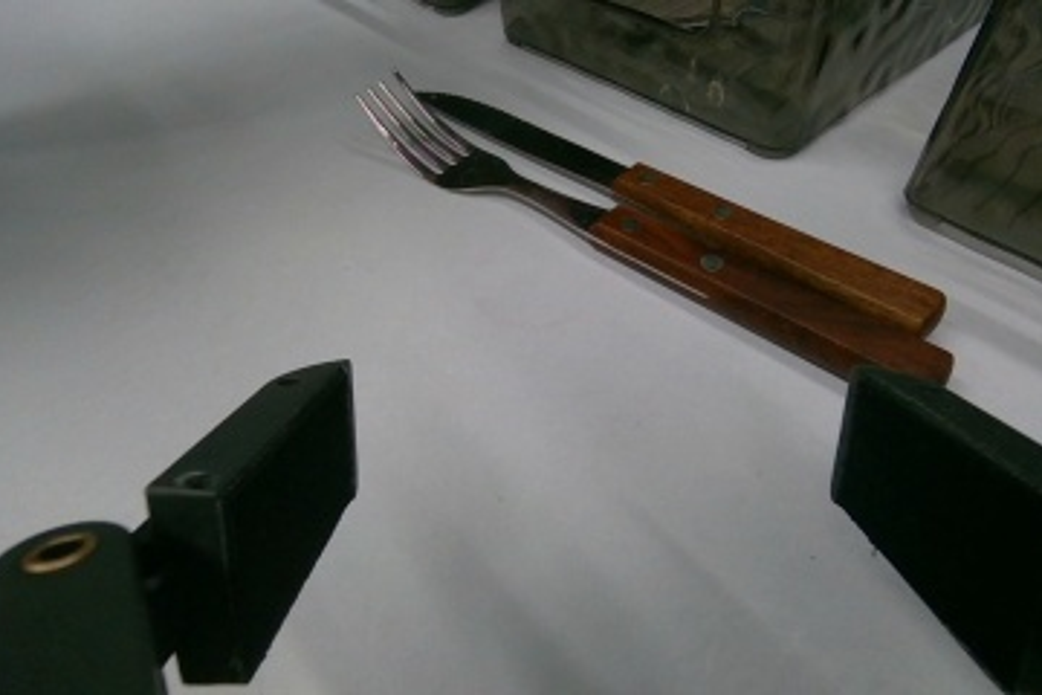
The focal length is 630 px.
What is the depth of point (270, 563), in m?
0.071
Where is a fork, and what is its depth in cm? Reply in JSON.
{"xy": [806, 322], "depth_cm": 15.3}
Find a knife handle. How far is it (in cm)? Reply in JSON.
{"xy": [725, 224], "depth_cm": 17.6}
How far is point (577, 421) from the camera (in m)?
0.151
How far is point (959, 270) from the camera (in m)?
0.172
